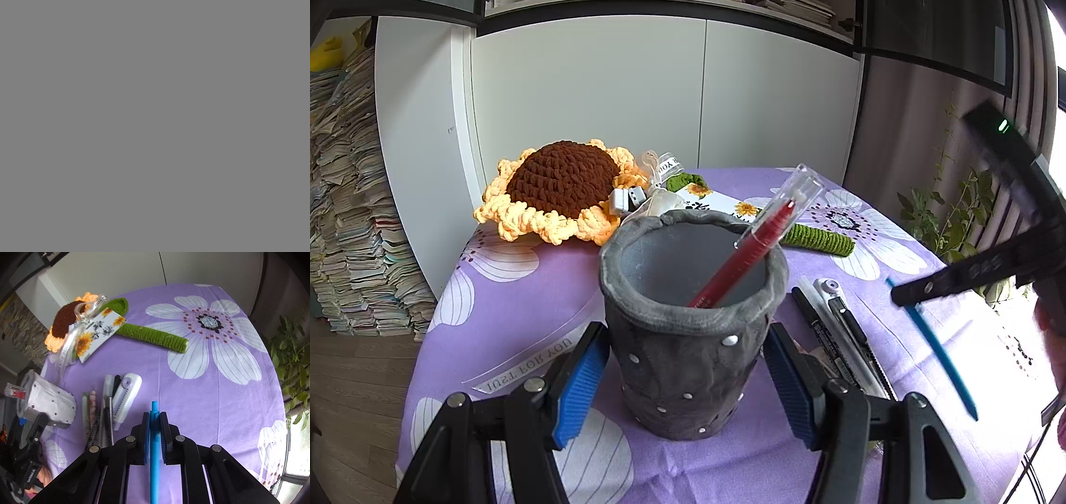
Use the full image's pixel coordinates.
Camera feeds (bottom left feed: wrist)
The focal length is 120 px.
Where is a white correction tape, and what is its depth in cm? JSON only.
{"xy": [125, 395], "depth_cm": 14.5}
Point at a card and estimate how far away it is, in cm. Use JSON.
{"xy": [99, 333], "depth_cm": 18.8}
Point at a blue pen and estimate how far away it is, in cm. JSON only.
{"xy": [155, 448], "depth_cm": 11.1}
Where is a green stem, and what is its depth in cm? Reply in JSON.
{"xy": [153, 337], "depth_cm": 16.8}
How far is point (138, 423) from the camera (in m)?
0.143
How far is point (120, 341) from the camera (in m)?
0.203
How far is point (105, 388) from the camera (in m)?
0.148
